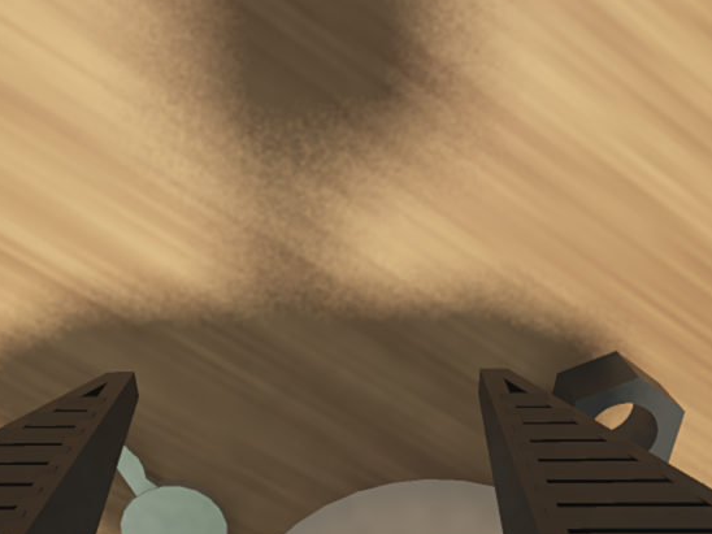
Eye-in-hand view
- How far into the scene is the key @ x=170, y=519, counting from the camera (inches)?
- 7.1 inches
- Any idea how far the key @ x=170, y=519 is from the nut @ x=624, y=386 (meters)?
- 0.114 meters
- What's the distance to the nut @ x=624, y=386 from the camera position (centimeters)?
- 16.2 centimeters
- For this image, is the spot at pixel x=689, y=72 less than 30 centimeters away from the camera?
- yes
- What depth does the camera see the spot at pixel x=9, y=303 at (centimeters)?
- 16.2 centimeters
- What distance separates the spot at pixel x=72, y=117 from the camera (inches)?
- 5.9 inches
